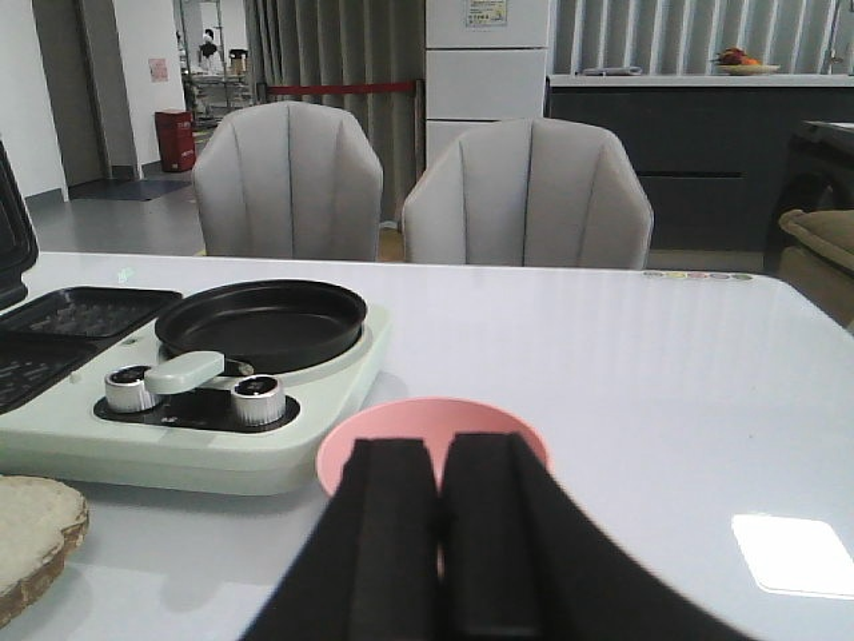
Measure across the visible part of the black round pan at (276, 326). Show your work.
True size ≈ 15.8 cm
Opposite edges: (155, 327), (360, 327)
Size in the image = 360 - 155 = 205 px
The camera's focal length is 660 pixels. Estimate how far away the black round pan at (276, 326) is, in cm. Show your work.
Depth = focal length × true size / size in the image = 660 × 15.8 / 205 = 50.9 cm
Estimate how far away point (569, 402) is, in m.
0.554
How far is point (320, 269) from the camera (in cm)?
90.6
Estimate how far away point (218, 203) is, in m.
1.707
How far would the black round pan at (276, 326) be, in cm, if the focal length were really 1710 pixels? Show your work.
Depth = focal length × true size / size in the image = 1710 × 15.8 / 205 = 131.8 cm
